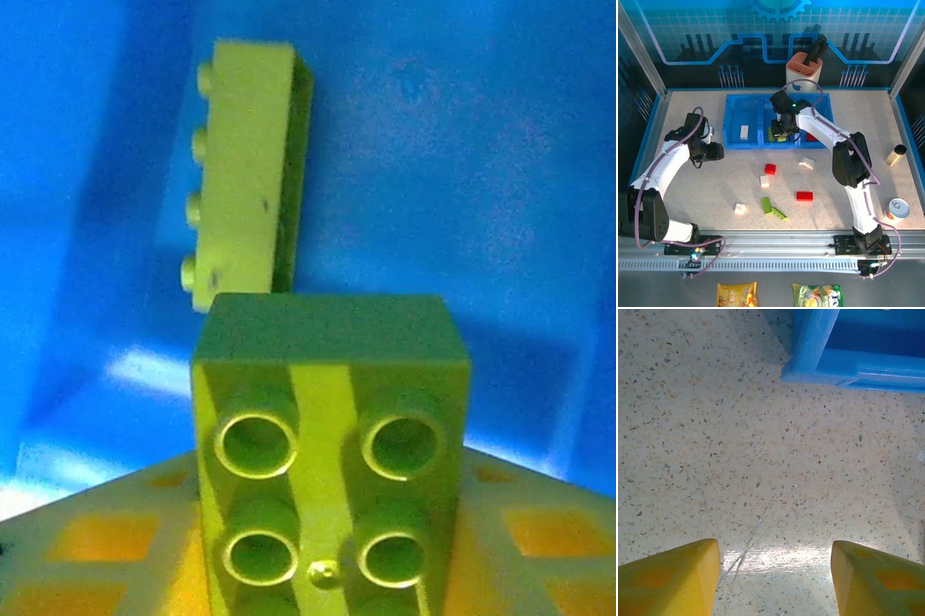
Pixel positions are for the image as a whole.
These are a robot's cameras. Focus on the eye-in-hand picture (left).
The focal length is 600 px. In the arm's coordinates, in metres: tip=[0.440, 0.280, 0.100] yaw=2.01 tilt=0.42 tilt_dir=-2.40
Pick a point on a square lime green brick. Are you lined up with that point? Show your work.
Square lime green brick: pixel (331, 451)
Going straight down, the gripper lands at: (326, 478)
Gap right in the image ≈ 0.003 m
Gap up in the image ≈ 0.014 m
Image right, in the arm's axes = (cos(yaw), sin(yaw)) = (cos(2.01), sin(2.01)) = (-0.425, 0.905)
Image up, in the arm's axes = (-sin(yaw), cos(yaw)) = (-0.905, -0.425)
Move = gap right × image right + gap up × image up = 0.003 × (-0.425, 0.905) + 0.014 × (-0.905, -0.425) = (-0.014, -0.003) m
New position = tip + move = (0.440, 0.280) + (-0.014, -0.003) = (0.426, 0.277) m
Length of the move = √((-0.014)² + (-0.003)²) = 0.014 m
Lined up (within 0.02 m)? 0.014 < 0.02, so yes
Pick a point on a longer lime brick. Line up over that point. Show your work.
Longer lime brick: pixel (247, 177)
Going straight down, the gripper lands at: (326, 478)
Gap right in the image ≈ -0.025 m
Gap up in the image ≈ 0.050 m
Image right, in the arm's axes = (cos(yaw), sin(yaw)) = (cos(2.01), sin(2.01)) = (-0.425, 0.905)
Image up, in the arm's axes = (-sin(yaw), cos(yaw)) = (-0.905, -0.425)
Move = gap right × image right + gap up × image up = -0.025 × (-0.425, 0.905) + 0.050 × (-0.905, -0.425) = (-0.035, -0.044) m
New position = tip + move = (0.440, 0.280) + (-0.035, -0.044) = (0.405, 0.236) m
Length of the move = √((-0.035)² + (-0.044)²) = 0.056 m
Lined up already (within 0.02 m)? 0.056 ≥ 0.02, so no
